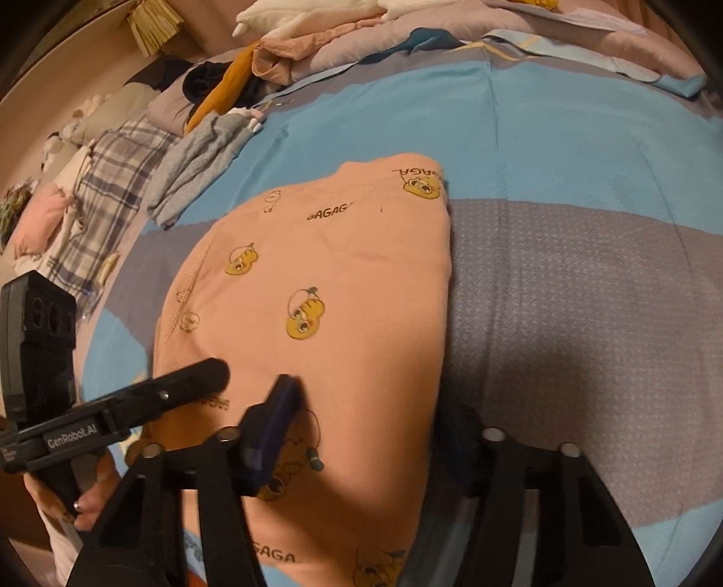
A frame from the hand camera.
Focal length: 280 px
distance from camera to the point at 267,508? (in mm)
Approximately 85mm.
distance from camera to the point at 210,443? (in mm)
Approximately 68mm.
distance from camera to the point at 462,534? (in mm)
Approximately 79mm.
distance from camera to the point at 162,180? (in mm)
Approximately 335mm.
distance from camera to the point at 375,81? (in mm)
Approximately 265mm.
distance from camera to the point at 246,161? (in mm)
Approximately 320mm.
